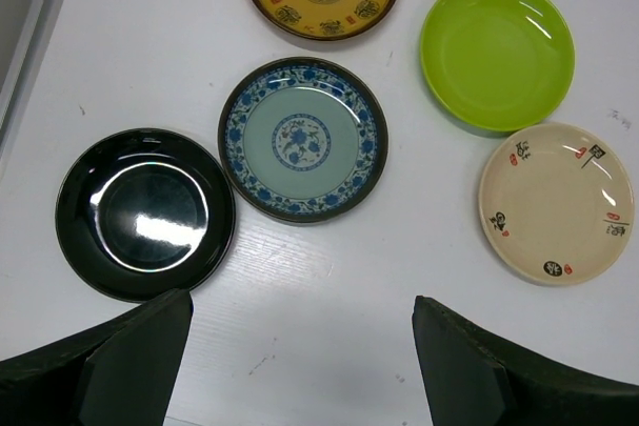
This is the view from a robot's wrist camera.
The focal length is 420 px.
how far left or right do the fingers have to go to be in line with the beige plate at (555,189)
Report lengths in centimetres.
right: 23.5

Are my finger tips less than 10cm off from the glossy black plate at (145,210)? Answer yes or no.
No.

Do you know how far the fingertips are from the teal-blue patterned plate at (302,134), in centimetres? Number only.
26.2

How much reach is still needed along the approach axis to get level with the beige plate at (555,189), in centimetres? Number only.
22.0

